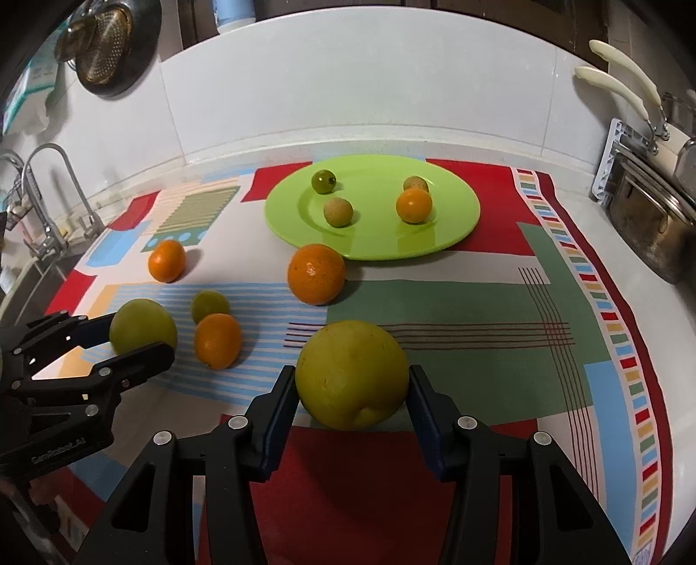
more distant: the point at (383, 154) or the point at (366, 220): the point at (383, 154)
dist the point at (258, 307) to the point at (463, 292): 152mm
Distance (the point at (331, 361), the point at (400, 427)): 68mm
